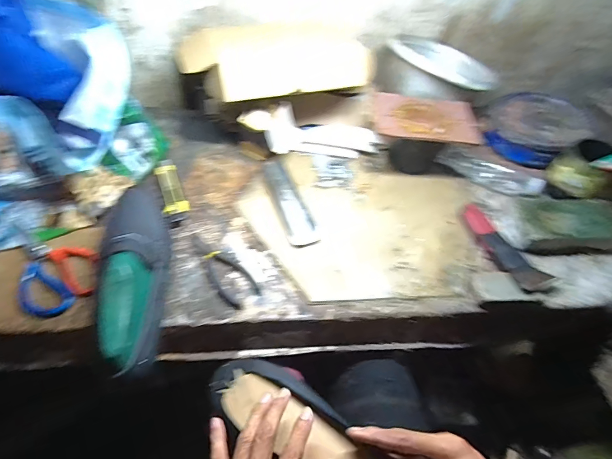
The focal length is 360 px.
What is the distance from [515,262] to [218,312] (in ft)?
1.562

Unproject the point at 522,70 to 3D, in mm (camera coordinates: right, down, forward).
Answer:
(552, -409, 976)

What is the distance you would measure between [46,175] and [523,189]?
0.840 meters

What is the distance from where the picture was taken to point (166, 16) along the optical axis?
736 mm

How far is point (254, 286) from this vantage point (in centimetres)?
54.5

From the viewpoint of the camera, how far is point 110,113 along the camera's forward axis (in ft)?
1.747

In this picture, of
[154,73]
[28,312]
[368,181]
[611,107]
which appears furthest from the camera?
[611,107]

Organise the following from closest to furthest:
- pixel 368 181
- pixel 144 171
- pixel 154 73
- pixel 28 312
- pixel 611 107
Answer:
pixel 28 312 < pixel 144 171 < pixel 368 181 < pixel 154 73 < pixel 611 107

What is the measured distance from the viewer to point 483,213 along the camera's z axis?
27.54 inches

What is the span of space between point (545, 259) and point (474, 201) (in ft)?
0.488

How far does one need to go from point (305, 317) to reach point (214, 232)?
8.32 inches

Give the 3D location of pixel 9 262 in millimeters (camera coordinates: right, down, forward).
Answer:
(-460, 51, 514)

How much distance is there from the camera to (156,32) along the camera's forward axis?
748 mm

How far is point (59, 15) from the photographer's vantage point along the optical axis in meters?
0.526

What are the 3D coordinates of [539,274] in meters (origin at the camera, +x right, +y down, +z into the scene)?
(0.366, 0.072, 0.604)

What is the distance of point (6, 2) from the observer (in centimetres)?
47.4

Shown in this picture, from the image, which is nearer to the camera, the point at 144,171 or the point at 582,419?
the point at 144,171

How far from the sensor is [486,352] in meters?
0.799

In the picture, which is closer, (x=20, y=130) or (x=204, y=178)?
(x=20, y=130)

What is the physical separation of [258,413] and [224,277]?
220 millimetres

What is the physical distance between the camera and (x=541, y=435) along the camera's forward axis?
79.9 centimetres

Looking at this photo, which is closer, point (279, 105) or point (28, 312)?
point (28, 312)

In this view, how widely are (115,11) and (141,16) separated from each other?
49 millimetres
